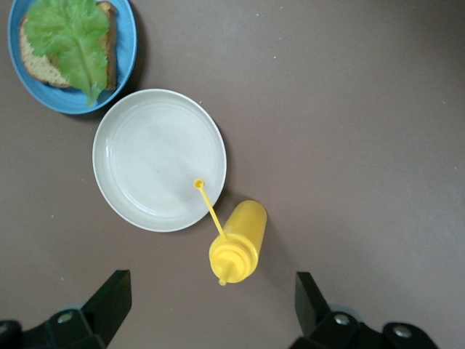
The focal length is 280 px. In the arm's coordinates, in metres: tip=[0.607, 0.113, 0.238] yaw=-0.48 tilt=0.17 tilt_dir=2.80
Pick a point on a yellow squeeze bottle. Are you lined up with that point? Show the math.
Yellow squeeze bottle: pixel (235, 250)
Spot straight below the gripper: (252, 194)
Error right in the picture ≈ -0.003 m
Error up in the picture ≈ -0.022 m
Picture right, in the arm's axes = (cos(yaw), sin(yaw)) = (cos(-0.48), sin(-0.48)) = (0.887, -0.462)
Picture up, in the arm's axes = (-sin(yaw), cos(yaw)) = (0.462, 0.887)
Move = error right * picture right + error up * picture up = -0.003 * (0.887, -0.462) + (-0.022) * (0.462, 0.887) = (-0.013, -0.018) m
Target = tip + move = (0.607, 0.113) + (-0.013, -0.018) = (0.594, 0.095) m
Distance to move = sqrt((-0.013)^2 + (-0.018)^2) = 0.022 m
Lined up (within 0.02 m)? 0.022 >= 0.02, so no
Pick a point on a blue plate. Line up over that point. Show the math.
Blue plate: pixel (67, 101)
Spot straight below the gripper: (252, 194)
Error right in the picture ≈ -0.272 m
Error up in the picture ≈ 0.137 m
Picture right, in the arm's axes = (cos(yaw), sin(yaw)) = (cos(-0.48), sin(-0.48)) = (0.887, -0.462)
Picture up, in the arm's axes = (-sin(yaw), cos(yaw)) = (0.462, 0.887)
Move = error right * picture right + error up * picture up = -0.272 * (0.887, -0.462) + 0.137 * (0.462, 0.887) = (-0.178, 0.247) m
Target = tip + move = (0.607, 0.113) + (-0.178, 0.247) = (0.429, 0.360) m
Distance to move = sqrt((-0.178)^2 + 0.247^2) = 0.304 m
Already lined up (within 0.02 m)? 0.304 >= 0.02, so no
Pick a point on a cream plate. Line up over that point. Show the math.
Cream plate: pixel (157, 142)
Spot straight below the gripper: (252, 194)
Error right in the picture ≈ -0.136 m
Error up in the picture ≈ 0.076 m
Picture right, in the arm's axes = (cos(yaw), sin(yaw)) = (cos(-0.48), sin(-0.48)) = (0.887, -0.462)
Picture up, in the arm's axes = (-sin(yaw), cos(yaw)) = (0.462, 0.887)
Move = error right * picture right + error up * picture up = -0.136 * (0.887, -0.462) + 0.076 * (0.462, 0.887) = (-0.086, 0.130) m
Target = tip + move = (0.607, 0.113) + (-0.086, 0.130) = (0.521, 0.243) m
Distance to move = sqrt((-0.086)^2 + 0.130^2) = 0.156 m
Already lined up (within 0.02 m)? 0.156 >= 0.02, so no
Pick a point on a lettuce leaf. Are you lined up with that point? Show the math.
Lettuce leaf: pixel (67, 30)
Spot straight below the gripper: (252, 194)
Error right in the picture ≈ -0.242 m
Error up in the picture ≈ 0.225 m
Picture right, in the arm's axes = (cos(yaw), sin(yaw)) = (cos(-0.48), sin(-0.48)) = (0.887, -0.462)
Picture up, in the arm's axes = (-sin(yaw), cos(yaw)) = (0.462, 0.887)
Move = error right * picture right + error up * picture up = -0.242 * (0.887, -0.462) + 0.225 * (0.462, 0.887) = (-0.111, 0.311) m
Target = tip + move = (0.607, 0.113) + (-0.111, 0.311) = (0.496, 0.424) m
Distance to move = sqrt((-0.111)^2 + 0.311^2) = 0.330 m
Lined up (within 0.02 m)? 0.330 >= 0.02, so no
